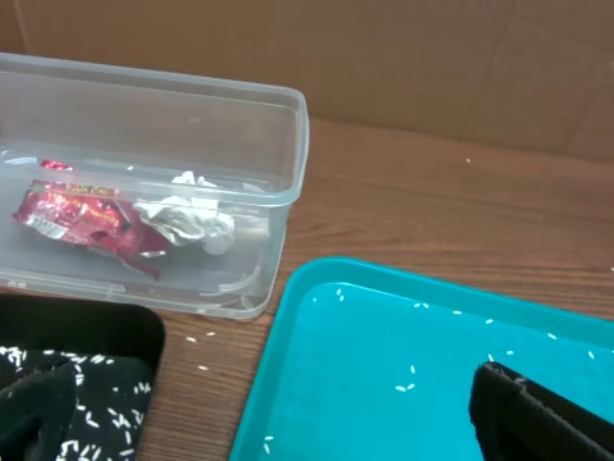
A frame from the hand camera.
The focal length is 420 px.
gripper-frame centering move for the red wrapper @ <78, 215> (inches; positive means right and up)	-6.3, -2.6
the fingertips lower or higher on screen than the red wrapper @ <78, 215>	lower
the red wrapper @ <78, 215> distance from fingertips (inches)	11.6
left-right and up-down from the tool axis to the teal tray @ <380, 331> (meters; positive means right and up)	0.077, -0.125
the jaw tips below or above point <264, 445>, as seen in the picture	above
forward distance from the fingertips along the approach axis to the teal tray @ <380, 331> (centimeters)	16.8
